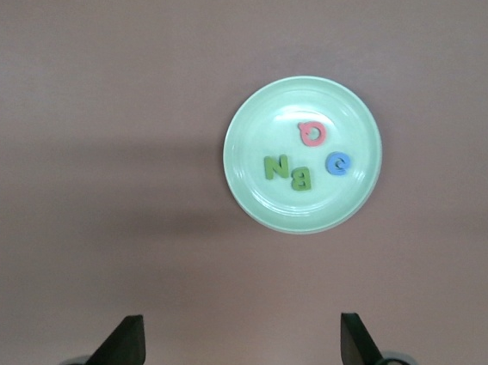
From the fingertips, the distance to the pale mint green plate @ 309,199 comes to 30 centimetres.
